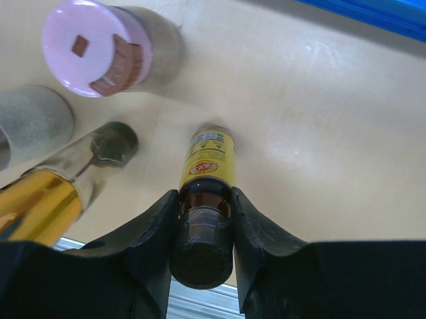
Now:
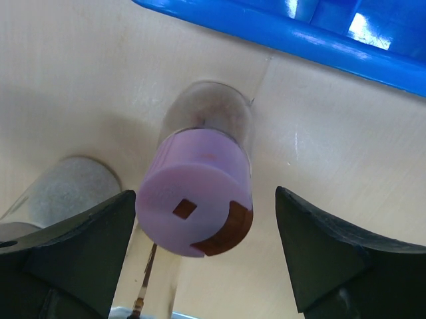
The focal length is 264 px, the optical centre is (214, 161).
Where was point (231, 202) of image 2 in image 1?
[113, 35]
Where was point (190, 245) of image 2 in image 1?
[89, 84]
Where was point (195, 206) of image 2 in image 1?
[88, 42]
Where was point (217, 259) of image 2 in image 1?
hidden
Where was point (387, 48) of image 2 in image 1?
out of view
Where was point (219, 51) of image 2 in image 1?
out of view
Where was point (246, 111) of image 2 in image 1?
[175, 36]
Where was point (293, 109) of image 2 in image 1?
[215, 33]
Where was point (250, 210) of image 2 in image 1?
[130, 44]
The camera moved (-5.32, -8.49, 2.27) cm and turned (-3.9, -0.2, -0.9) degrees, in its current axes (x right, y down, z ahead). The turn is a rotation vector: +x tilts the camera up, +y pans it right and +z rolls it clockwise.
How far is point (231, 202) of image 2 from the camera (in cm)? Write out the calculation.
Same point in image 1: (113, 35)
Lens distortion: small
Corrected for the turn = (113, 35) rotated by (3.9, 0.2, 0.9) degrees = (113, 11)
Parallax in y = 11 - 202 = -191 px
Pixels from centre = 11 - 161 = -150 px
Depth = (focal length · move down - pixels from centre · move ahead) / parallax = (264 · (-8.49) - (-150) · 2.27) / (-191) = (-2241.36 - (-340.5)) / (-191) = -1900.86 / (-191) = 10.0 cm
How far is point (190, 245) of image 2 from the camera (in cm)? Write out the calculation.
Same point in image 1: (89, 84)
Lens distortion: small
Corrected for the turn = (89, 84) rotated by (3.9, 0.2, 0.9) degrees = (89, 62)
Parallax in y = 62 - 245 = -183 px
Pixels from centre = 62 - 161 = -99 px
Depth = (focal length · move down - pixels from centre · move ahead) / parallax = (264 · (-8.49) - (-99) · 2.27) / (-183) = (-2241.36 - (-224.73)) / (-183) = -2016.63 / (-183) = 11.0 cm
